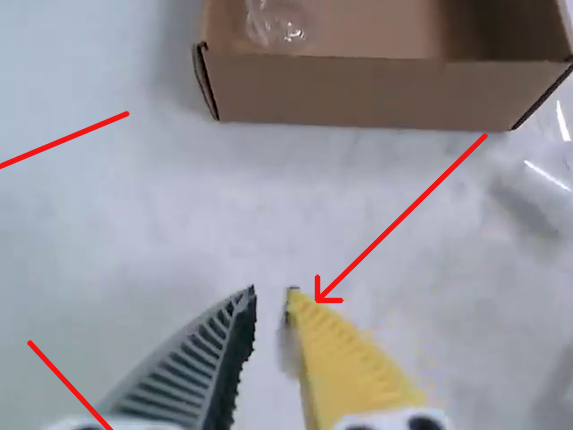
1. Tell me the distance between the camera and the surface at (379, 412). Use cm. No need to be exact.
8
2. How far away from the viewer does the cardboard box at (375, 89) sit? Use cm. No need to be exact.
19
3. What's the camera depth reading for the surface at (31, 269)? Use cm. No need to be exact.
19
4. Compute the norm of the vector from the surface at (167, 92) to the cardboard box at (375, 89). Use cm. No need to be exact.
11
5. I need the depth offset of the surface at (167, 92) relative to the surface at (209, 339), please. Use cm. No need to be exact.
12
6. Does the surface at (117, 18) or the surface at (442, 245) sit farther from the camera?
surface at (117, 18)
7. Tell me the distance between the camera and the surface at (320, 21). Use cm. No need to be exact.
23
